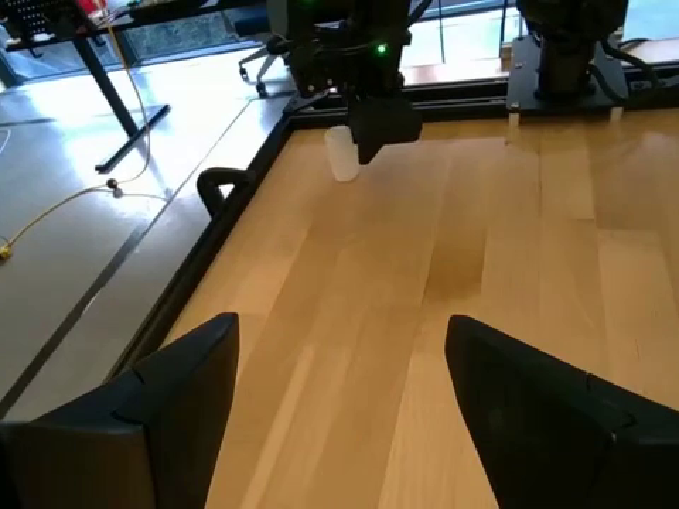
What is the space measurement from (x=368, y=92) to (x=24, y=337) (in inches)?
76.61

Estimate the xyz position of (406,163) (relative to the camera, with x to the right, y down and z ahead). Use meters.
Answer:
(0.082, -0.114, 0.581)

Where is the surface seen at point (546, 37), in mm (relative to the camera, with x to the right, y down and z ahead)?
(232, -245, 534)

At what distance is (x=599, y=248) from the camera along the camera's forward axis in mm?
425

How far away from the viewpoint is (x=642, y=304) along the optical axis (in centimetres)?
37.6

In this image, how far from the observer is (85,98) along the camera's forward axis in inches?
146.46

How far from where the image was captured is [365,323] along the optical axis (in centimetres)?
41.6

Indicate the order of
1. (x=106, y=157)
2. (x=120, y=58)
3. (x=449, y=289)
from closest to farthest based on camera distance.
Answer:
(x=449, y=289) < (x=106, y=157) < (x=120, y=58)

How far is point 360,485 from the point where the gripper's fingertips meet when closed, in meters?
0.250

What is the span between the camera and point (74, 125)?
3.343 metres

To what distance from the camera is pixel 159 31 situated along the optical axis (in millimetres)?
3492

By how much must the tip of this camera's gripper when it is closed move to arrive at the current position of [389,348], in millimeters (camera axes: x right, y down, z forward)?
(40, 60, 282)

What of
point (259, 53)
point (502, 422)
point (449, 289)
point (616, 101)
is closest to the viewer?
point (502, 422)

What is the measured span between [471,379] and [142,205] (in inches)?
97.95

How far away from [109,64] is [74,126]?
0.568m

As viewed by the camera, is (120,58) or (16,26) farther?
(120,58)

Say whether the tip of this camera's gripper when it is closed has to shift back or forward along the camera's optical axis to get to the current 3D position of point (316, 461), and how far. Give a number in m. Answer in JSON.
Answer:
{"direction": "forward", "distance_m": 0.225}

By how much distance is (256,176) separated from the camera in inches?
24.04

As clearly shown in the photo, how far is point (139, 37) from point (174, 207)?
2147 mm

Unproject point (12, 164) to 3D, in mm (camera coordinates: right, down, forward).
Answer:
(-2338, -643, 3077)

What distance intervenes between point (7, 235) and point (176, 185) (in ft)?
3.315

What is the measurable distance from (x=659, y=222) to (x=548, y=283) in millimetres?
123

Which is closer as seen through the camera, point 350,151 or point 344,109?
point 350,151

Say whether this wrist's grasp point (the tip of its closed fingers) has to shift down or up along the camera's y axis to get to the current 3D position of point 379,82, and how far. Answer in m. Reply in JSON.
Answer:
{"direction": "up", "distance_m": 0.190}

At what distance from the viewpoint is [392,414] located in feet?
1.145

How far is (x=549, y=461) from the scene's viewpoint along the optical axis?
71 mm

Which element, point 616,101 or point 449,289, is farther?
point 616,101
